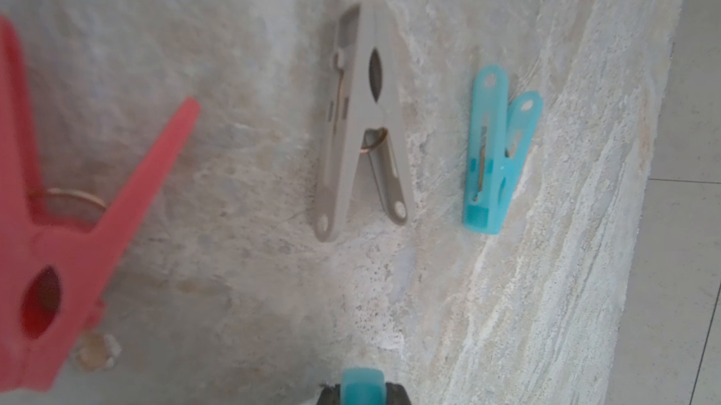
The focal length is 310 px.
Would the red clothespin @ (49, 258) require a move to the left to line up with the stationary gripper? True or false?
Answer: false
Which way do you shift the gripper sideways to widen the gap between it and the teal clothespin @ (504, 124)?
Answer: left
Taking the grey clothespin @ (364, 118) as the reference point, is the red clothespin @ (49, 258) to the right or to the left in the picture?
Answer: left
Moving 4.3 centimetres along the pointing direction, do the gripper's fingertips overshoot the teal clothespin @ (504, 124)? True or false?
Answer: false
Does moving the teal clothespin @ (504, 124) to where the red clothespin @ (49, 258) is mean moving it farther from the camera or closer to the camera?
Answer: closer
